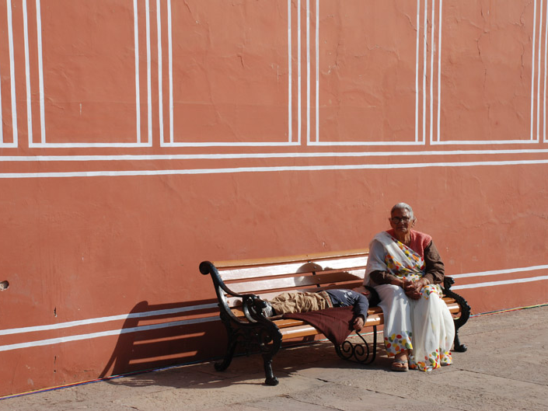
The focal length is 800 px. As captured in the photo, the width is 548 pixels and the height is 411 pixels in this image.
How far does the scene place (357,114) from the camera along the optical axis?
7269mm

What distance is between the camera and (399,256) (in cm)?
646

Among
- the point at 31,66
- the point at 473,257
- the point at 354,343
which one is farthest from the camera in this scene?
the point at 473,257

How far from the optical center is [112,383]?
578 cm

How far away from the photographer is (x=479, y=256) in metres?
8.21

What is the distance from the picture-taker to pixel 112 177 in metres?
5.90

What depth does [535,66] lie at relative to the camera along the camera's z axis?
28.2 ft

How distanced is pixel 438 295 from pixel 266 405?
187cm

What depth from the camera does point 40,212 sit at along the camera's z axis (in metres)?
5.58

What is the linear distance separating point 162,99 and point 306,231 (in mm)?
1759

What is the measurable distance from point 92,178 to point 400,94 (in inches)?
127

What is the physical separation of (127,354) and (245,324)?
0.95 m

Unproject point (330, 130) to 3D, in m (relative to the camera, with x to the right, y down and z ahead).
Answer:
(0.50, -0.67, 7.09)

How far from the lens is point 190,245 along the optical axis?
249 inches

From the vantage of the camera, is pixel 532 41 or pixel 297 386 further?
pixel 532 41

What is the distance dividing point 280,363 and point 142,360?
1.08 metres

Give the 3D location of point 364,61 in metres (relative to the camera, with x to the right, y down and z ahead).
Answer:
(0.83, -1.32, 7.30)

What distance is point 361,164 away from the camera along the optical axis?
7.31 metres

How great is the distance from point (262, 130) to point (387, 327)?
1.91 metres

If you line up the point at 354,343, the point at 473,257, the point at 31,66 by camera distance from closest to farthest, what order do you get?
1. the point at 31,66
2. the point at 354,343
3. the point at 473,257

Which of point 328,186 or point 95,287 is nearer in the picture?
point 95,287

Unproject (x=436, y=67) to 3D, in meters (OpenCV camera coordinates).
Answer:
(1.60, -1.35, 7.84)

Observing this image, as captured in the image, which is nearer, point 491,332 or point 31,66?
point 31,66
